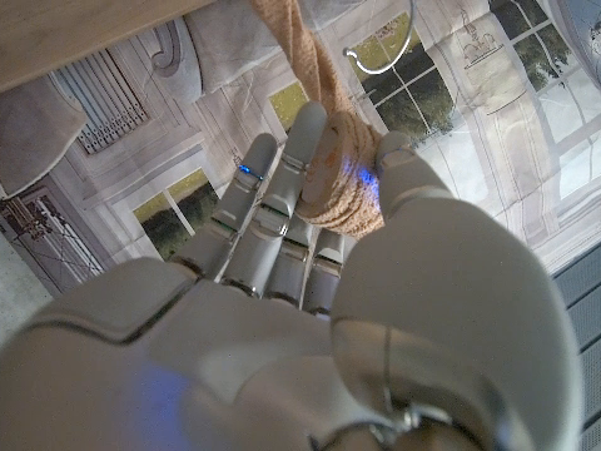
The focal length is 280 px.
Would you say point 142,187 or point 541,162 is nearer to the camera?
point 142,187

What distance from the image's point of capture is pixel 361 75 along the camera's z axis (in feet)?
2.02

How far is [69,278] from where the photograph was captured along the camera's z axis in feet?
1.75

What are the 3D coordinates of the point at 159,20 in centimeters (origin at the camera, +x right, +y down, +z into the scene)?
(-25.9, -34.7, 52.0)

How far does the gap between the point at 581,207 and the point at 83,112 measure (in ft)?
3.82

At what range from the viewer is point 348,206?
0.12m

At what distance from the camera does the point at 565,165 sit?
2.220 feet

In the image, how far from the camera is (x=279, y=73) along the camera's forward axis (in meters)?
0.59

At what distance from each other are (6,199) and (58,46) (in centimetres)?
26.6

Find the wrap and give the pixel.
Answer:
(332, 189)

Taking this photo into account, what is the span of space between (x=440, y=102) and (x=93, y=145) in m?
0.71

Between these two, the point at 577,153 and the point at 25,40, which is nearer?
the point at 25,40

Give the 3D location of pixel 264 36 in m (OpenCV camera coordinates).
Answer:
(-0.074, -0.356, 0.581)

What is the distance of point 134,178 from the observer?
1.852 feet

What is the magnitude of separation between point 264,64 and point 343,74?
17.0 centimetres

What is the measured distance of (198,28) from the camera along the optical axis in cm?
56.1

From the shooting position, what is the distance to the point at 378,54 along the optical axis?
613 millimetres

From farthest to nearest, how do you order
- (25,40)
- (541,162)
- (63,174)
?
(541,162) > (63,174) > (25,40)
